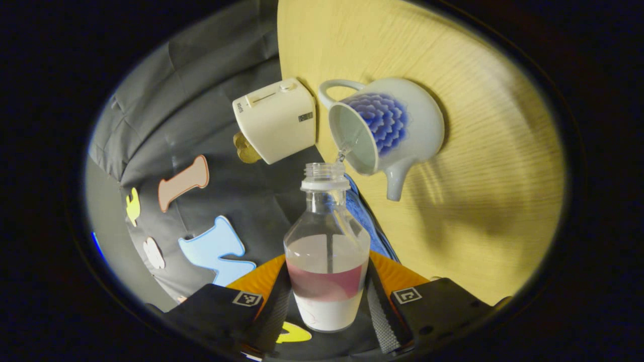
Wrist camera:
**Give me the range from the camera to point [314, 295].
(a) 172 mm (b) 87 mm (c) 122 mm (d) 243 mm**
(b) 87 mm

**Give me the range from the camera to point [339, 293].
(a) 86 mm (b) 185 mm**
(a) 86 mm

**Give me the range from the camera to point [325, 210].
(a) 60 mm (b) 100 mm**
(b) 100 mm

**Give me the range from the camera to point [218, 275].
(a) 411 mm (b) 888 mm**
(a) 411 mm

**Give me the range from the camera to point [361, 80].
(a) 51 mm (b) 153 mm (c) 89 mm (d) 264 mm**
(b) 153 mm

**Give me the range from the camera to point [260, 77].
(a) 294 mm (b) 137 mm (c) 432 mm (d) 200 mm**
(c) 432 mm

